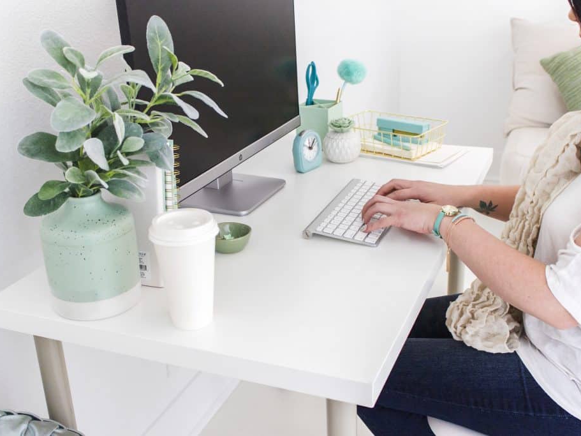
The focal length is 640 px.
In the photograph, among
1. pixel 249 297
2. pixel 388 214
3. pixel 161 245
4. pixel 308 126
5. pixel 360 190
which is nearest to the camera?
pixel 161 245

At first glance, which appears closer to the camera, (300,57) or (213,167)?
(213,167)

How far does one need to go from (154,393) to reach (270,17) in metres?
0.92

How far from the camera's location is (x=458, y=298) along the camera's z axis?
122 cm

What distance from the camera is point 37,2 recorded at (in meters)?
1.07

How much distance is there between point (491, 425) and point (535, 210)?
362 mm

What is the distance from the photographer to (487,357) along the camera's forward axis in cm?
107

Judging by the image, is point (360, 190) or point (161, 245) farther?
point (360, 190)

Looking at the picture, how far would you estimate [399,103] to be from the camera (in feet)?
11.2

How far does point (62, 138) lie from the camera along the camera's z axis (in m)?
0.75

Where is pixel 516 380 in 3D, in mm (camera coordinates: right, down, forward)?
(361, 258, 1029)

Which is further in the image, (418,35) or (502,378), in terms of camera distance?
(418,35)

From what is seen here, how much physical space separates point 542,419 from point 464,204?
0.45 meters

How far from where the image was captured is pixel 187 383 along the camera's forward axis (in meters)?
1.71

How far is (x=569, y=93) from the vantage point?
2562 millimetres

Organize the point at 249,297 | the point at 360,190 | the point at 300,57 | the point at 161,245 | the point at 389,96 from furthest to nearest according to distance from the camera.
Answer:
the point at 389,96
the point at 300,57
the point at 360,190
the point at 249,297
the point at 161,245

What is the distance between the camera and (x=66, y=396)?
1030 mm

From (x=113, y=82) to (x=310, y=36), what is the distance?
1.53 metres

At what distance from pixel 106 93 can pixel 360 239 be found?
50 cm

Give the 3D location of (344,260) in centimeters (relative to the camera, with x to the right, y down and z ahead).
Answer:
(9, 7, 107)

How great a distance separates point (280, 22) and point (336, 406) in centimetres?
85

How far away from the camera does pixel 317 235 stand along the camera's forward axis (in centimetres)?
116

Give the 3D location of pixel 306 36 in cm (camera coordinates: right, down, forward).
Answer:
(5, -62, 218)
